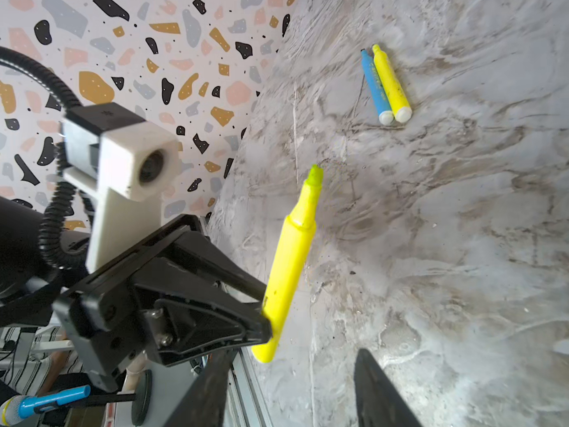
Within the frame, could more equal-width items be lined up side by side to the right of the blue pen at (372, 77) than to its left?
No.
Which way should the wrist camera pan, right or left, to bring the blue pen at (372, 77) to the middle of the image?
Right.
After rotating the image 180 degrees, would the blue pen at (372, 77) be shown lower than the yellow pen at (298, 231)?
Yes.
